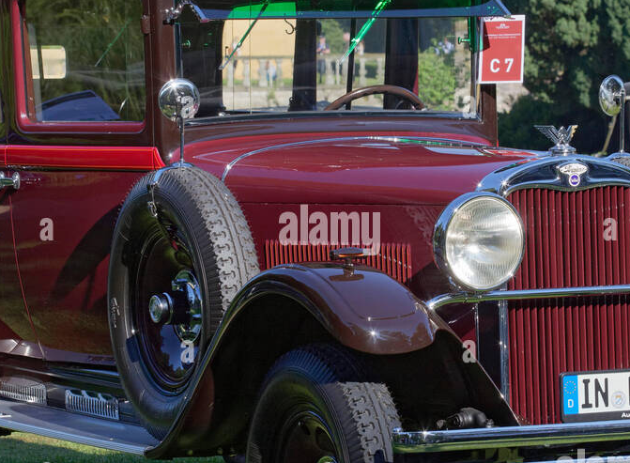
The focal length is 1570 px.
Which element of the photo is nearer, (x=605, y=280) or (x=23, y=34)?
(x=605, y=280)

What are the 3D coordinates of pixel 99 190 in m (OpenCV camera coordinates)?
(-0.81, -0.16, 5.94)

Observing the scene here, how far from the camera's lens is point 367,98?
6.16 meters

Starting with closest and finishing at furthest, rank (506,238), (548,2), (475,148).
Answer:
(506,238) → (475,148) → (548,2)

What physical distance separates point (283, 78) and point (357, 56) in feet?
1.00

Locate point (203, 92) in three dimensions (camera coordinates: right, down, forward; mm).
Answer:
(-419, -520, 5896)

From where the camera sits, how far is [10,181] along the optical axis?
6289mm

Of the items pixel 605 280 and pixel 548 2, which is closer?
pixel 605 280

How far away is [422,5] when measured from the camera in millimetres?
6140

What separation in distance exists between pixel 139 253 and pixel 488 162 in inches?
50.9

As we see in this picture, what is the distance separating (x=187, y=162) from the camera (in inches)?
219

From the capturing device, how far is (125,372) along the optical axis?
560 cm

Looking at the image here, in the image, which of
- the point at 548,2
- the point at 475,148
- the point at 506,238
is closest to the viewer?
the point at 506,238

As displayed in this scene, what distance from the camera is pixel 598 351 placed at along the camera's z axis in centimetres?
492

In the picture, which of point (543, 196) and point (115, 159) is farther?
point (115, 159)

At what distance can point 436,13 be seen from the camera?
614 centimetres

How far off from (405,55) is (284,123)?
0.65 metres

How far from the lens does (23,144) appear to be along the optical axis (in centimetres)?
626

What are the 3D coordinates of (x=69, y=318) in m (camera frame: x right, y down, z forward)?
(-0.96, 0.34, 6.15)

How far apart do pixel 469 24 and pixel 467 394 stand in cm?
209

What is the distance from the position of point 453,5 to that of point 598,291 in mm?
1712

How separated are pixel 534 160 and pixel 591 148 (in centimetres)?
2694

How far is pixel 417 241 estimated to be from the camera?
506cm
